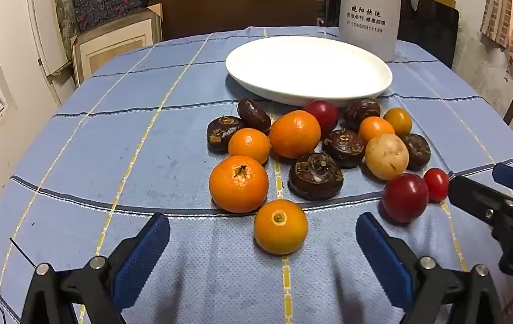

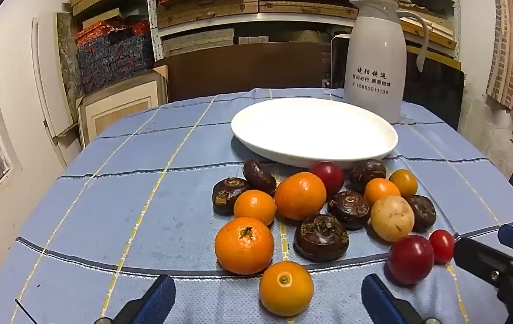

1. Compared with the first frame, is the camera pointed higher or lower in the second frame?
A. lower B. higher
B.
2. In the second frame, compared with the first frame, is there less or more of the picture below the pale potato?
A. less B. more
A.
